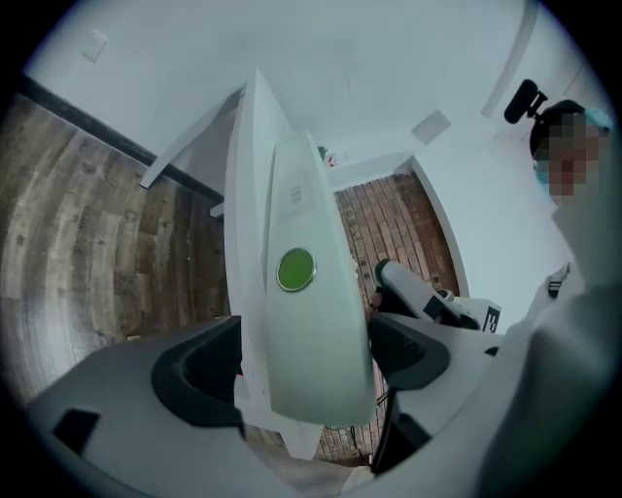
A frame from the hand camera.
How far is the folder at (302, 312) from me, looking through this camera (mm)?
The folder at (302, 312) is at a depth of 95 mm.

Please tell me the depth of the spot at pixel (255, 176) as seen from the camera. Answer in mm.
The camera is separated from the spot at pixel (255, 176) by 124 mm.

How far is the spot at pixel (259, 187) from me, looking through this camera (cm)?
The distance from the camera to the spot at pixel (259, 187) is 12.7 cm.

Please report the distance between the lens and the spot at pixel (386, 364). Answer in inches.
Seen from the camera, the spot at pixel (386, 364) lies at a depth of 2.9 in.

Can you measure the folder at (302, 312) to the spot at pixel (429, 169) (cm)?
The segment joining the folder at (302, 312) and the spot at pixel (429, 169) has a length of 105.6 cm.

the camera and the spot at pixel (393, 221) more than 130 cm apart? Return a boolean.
false

